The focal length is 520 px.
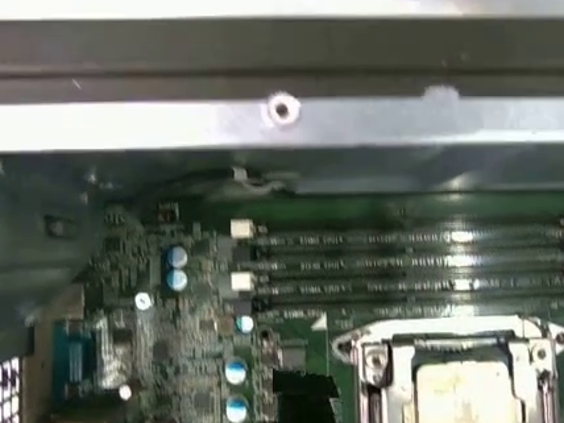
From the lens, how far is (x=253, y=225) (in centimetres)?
21.2

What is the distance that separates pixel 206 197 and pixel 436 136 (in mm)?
153

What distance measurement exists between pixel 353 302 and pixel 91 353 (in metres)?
0.111

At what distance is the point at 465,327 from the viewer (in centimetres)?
22.4

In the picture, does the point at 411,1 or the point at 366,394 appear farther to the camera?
the point at 411,1

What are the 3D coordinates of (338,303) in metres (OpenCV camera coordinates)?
(0.024, 0.039, 0.223)

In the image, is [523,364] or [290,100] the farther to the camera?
[523,364]

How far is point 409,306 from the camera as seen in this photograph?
224 mm

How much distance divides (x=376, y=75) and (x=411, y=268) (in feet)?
0.530

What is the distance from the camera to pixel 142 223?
0.725 ft

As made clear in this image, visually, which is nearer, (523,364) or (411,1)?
(523,364)

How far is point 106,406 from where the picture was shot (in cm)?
20.2

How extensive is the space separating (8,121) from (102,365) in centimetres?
16.7

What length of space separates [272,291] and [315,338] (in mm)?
27

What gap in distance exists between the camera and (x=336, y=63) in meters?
0.074

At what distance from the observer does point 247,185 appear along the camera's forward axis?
201mm

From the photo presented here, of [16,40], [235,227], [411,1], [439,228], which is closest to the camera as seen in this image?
[16,40]

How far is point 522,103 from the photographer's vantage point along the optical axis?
7.7 cm

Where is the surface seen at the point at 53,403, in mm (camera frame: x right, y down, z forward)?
(-87, 73, 197)

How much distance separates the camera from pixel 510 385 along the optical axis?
0.218 meters

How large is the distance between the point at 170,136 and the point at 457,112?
41mm

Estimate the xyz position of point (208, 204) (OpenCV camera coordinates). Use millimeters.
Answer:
(-31, -3, 224)

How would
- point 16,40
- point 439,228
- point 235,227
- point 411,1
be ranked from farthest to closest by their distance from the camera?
point 411,1 → point 439,228 → point 235,227 → point 16,40
